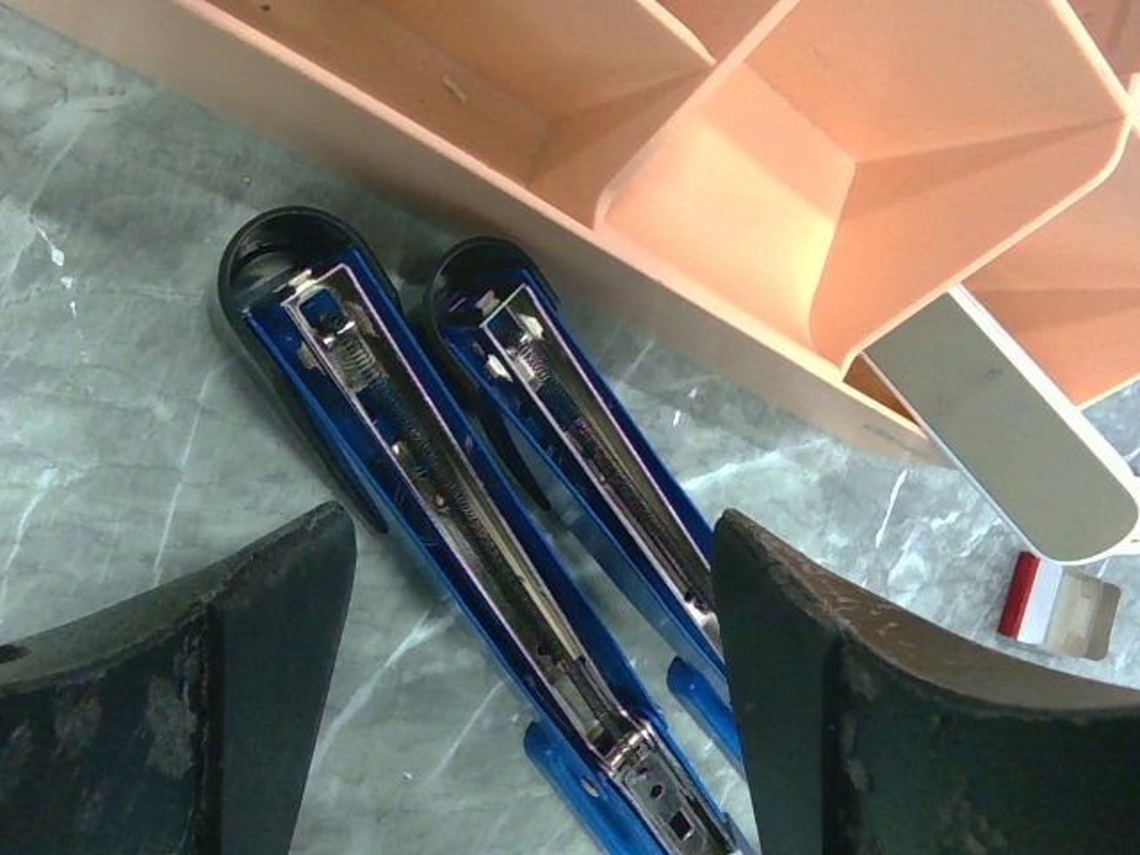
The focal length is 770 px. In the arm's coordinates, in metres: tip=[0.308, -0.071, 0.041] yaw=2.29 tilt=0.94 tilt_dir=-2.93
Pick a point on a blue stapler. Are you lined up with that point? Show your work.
Blue stapler: at (576, 453)
Where the gripper would land, going straight down: (495, 510)
Offset right in the image ~ 0.018 m
Offset up in the image ~ 0.011 m
Image right, in the arm's axes = (cos(yaw), sin(yaw)) = (cos(2.29), sin(2.29)) = (-0.659, 0.752)
Image up, in the arm's axes = (-sin(yaw), cos(yaw)) = (-0.752, -0.659)
Move = offset right * image right + offset up * image up = 0.018 * (-0.659, 0.752) + 0.011 * (-0.752, -0.659) = (-0.020, 0.006) m
Goal = tip + move = (0.308, -0.071) + (-0.020, 0.006) = (0.288, -0.065) m
Distance to move = sqrt((-0.020)**2 + 0.006**2) = 0.021 m
Lined up (within 0.02 m)? 0.021 >= 0.02, so no
